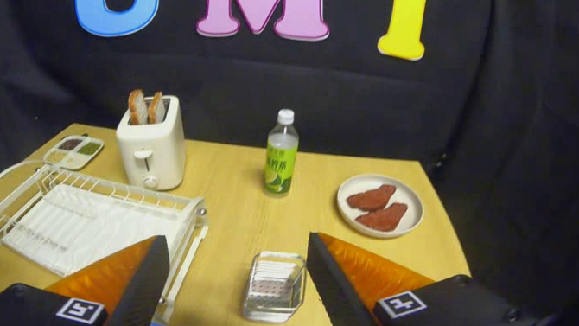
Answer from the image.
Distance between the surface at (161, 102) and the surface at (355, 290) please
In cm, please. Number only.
62.4
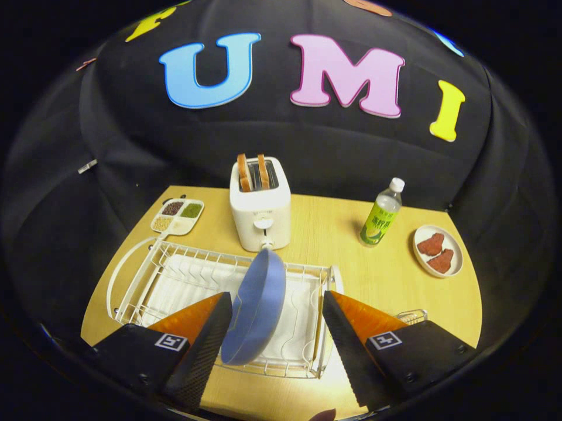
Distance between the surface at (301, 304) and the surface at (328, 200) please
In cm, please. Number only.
39.4
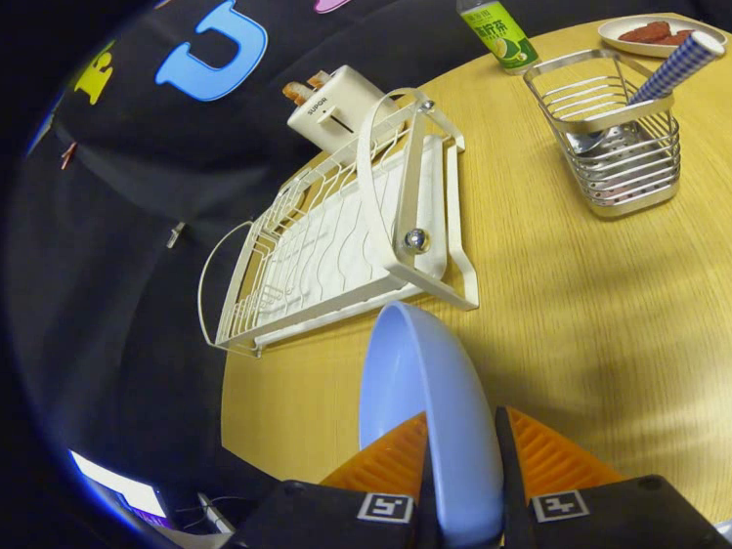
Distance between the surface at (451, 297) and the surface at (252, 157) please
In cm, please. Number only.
87.7
